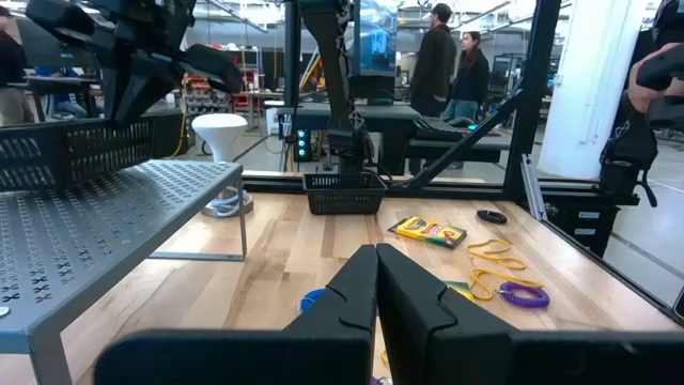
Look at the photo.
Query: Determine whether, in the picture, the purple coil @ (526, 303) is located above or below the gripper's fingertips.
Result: Below
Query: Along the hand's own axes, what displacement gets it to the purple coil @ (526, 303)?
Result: Right 20.2 centimetres / down 20.0 centimetres / forward 24.1 centimetres
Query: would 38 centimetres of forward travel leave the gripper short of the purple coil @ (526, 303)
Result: Nope
